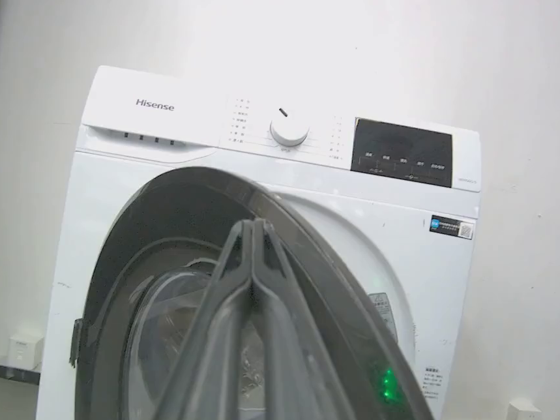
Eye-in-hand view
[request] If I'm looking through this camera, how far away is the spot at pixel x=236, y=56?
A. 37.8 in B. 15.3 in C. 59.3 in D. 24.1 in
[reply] A.
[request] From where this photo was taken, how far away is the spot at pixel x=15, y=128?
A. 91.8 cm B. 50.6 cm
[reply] A.
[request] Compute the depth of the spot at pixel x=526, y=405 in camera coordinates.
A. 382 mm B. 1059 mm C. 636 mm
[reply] B.
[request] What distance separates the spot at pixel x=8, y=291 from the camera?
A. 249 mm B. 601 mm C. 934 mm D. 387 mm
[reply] C.
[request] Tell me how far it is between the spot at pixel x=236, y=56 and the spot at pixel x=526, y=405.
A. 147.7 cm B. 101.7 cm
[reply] A.
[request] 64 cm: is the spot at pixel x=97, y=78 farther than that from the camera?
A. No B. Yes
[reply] A.
